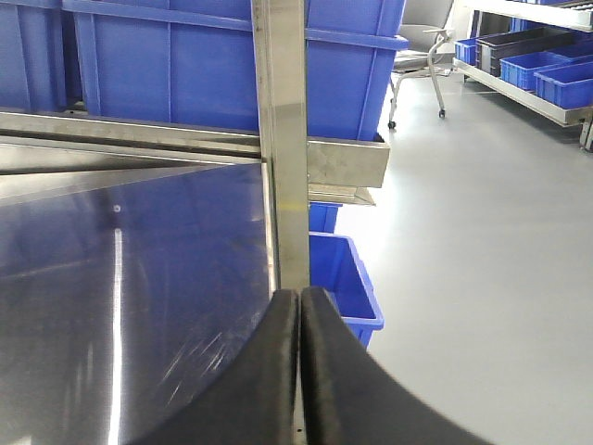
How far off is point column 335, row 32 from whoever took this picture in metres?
0.64 m

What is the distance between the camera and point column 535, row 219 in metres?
2.02 m

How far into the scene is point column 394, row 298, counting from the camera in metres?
1.55 m

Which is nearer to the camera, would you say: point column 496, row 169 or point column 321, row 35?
point column 321, row 35

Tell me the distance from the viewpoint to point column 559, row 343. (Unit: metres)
1.36 m

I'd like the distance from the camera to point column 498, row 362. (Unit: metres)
1.30 m

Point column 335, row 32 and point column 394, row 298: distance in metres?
1.10 m

